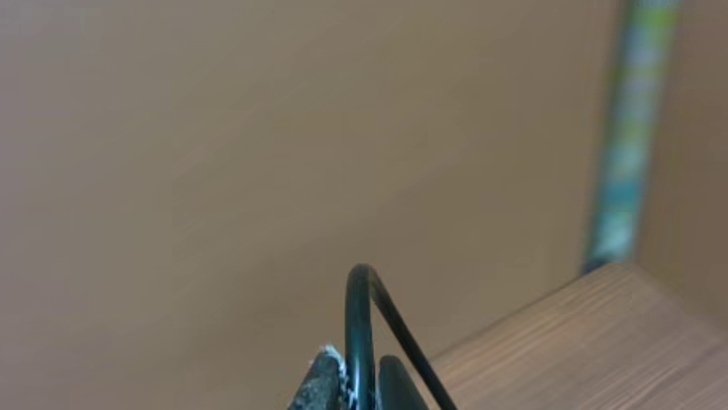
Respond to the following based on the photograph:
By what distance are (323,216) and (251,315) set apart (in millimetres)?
119

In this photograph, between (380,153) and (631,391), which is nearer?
(380,153)

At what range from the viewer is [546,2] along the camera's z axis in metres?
0.465

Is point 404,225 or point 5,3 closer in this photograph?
point 5,3

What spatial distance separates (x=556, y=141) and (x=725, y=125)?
0.169 meters

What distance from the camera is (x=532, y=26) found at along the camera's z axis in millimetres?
471

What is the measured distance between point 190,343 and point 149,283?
0.265ft

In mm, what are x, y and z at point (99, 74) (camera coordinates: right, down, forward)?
(-175, -87, 342)

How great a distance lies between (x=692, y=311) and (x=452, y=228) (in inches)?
13.10

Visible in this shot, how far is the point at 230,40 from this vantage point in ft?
1.201

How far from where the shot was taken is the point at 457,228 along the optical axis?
0.560 metres

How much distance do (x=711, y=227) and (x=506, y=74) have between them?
32.6cm

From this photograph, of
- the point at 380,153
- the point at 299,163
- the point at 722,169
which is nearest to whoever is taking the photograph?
the point at 299,163

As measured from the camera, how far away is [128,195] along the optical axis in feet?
1.280

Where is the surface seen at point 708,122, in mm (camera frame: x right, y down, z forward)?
(367, -89, 541)

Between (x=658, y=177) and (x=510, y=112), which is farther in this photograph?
(x=658, y=177)

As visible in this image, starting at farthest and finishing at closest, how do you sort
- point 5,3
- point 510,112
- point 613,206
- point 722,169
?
point 613,206 > point 722,169 > point 510,112 > point 5,3

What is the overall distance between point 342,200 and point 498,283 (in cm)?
26.7

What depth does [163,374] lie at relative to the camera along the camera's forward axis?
486 millimetres

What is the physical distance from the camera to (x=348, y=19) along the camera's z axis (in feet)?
1.293

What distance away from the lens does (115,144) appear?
36.9cm

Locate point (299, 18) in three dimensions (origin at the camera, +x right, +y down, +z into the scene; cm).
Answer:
(-4.7, -13.7, 37.8)

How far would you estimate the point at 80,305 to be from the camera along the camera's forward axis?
16.43 inches
